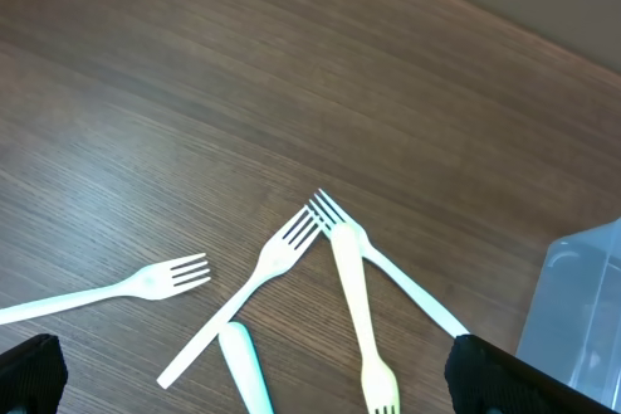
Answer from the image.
Please estimate the fingertips' distance from the container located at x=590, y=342. Report lengths in inches. Just the number.
10.9
Sideways distance, fingertips to the angled fork located at x=160, y=282 (inches)? Just the number. Count right as positive.
-2.9
In 3D, how far are the fingertips from the long fork located at x=291, y=240 (inches)? Just the number.
9.2
Is the angled fork located at x=160, y=282 still farther away than 9.5 inches along the line the tool tip is pointing?
no
